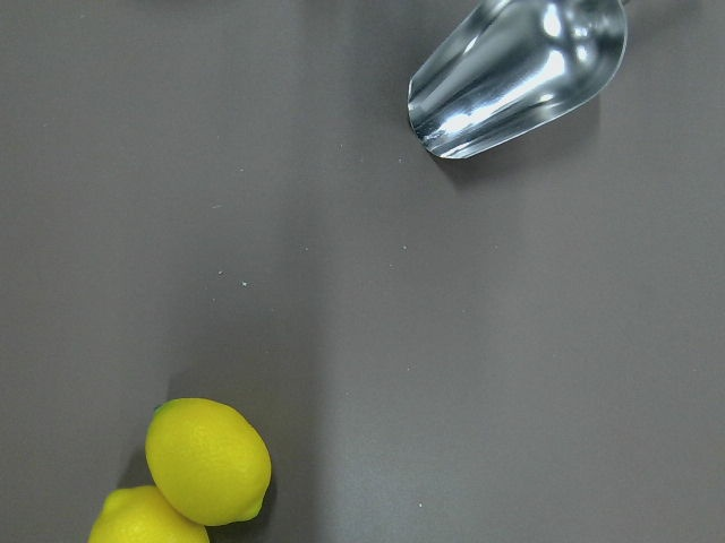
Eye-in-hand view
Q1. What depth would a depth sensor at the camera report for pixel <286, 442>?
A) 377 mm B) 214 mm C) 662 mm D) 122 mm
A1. A

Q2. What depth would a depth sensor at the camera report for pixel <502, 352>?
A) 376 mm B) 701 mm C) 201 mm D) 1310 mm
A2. A

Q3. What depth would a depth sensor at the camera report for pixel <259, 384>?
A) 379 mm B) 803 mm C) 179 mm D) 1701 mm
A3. A

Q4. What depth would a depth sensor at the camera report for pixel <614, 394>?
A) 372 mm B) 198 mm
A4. A

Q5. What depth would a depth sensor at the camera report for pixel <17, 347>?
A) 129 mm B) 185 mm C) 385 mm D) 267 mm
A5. C

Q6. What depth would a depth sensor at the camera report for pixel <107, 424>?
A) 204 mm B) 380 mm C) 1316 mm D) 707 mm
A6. B

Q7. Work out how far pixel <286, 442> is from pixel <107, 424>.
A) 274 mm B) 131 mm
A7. B

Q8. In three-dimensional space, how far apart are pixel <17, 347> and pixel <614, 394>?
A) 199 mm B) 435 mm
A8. B

